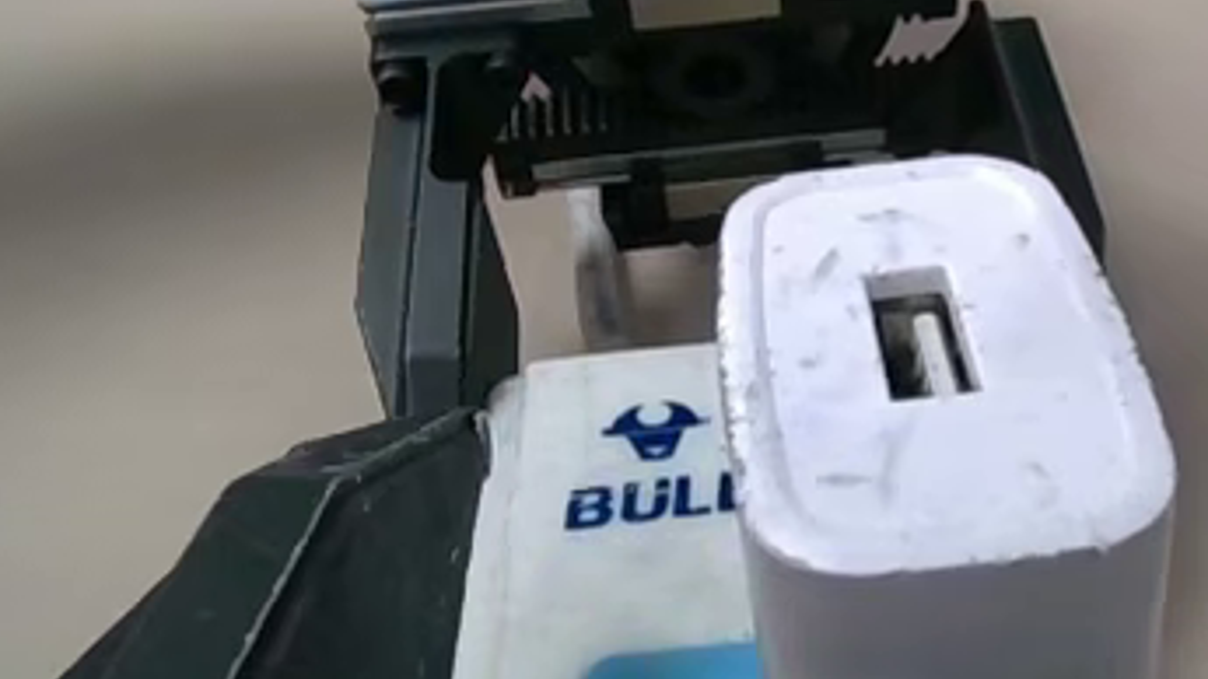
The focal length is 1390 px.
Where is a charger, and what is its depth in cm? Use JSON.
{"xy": [947, 537], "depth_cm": 7.5}
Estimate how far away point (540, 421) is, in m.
0.15
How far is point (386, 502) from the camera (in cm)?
8.4
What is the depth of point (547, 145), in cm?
18.8
